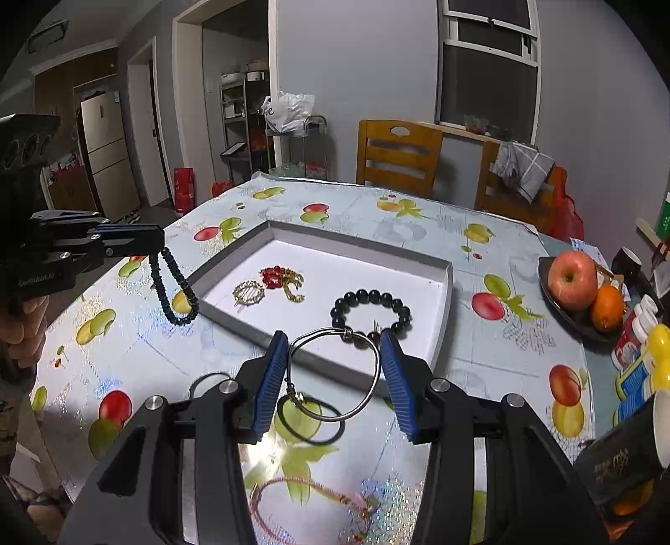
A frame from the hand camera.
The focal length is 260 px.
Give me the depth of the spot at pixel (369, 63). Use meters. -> Somewhere near 0.967 m.
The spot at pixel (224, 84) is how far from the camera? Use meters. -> Roughly 1.873 m.
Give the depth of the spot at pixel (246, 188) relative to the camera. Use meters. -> Roughly 0.658 m from the viewpoint.
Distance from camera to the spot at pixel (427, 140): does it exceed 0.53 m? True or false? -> True
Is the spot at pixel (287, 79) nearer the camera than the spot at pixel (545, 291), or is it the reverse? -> Should be the spot at pixel (545, 291).
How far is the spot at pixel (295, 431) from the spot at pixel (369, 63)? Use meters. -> They're about 1.445 m apart.
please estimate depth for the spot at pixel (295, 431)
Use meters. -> Looks like 0.188 m.
